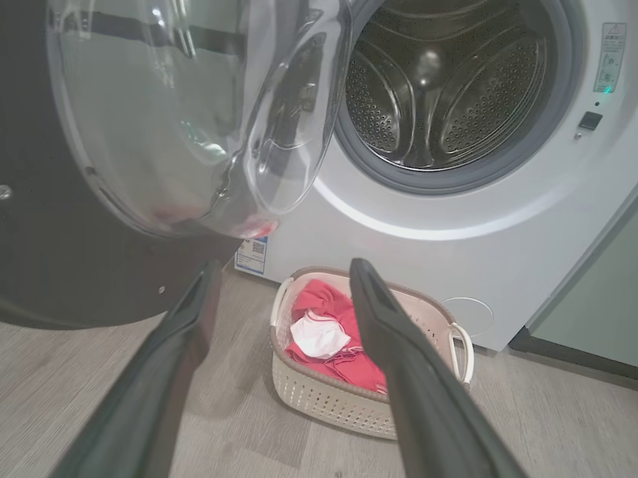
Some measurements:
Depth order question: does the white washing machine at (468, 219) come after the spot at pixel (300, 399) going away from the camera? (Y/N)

Y

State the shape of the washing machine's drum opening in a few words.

Round, like a circle

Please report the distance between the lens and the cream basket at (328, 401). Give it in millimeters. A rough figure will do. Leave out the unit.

470

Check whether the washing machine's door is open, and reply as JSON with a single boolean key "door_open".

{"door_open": true}

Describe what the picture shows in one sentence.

A gripper's two dark fingers point toward a light-colored basket holding red and white clothes, which sits on a wood-look floor in front of an open white front-loading washing machine.

